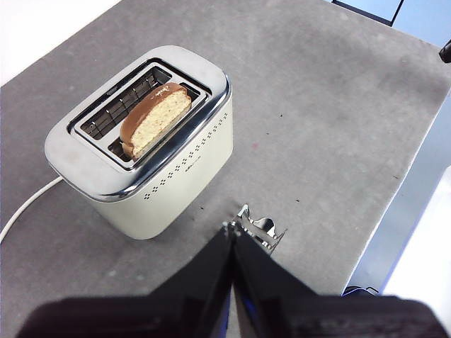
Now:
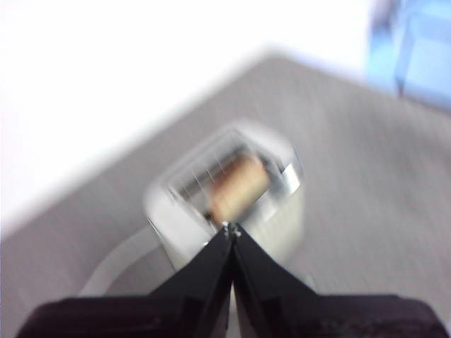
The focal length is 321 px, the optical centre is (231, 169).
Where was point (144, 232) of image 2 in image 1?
[63, 180]
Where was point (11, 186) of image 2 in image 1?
out of view
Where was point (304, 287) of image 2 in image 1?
on the gripper
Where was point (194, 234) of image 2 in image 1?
[112, 181]
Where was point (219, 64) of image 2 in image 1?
out of view
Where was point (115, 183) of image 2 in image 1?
[20, 125]
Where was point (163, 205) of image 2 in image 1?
[70, 150]
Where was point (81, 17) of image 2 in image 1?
out of view
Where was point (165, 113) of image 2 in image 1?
[72, 35]
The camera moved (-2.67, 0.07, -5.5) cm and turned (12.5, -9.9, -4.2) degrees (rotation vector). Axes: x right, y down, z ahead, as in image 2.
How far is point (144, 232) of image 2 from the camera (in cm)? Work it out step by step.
Match in image 1: (63, 180)
Lens distortion: small
Without the rotation = (63, 180) rotated by (-12.5, 9.9, 4.2) degrees = (122, 238)
Disparity in x = 122 - 144 = -22 px
Pixels from centre = 122 - 231 = -109 px
Depth = (focal length · move right - pixels from centre · move ahead) / disparity = (321 · (-2.67) - (-109) · (-5.5)) / (-22) = (-857.07 - 599.5) / (-22) = -1456.57 / (-22) = 66.2 cm
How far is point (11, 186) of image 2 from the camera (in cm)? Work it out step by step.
Match in image 1: out of view, so can't triangulate
Depth by eye ≈ 71.3 cm
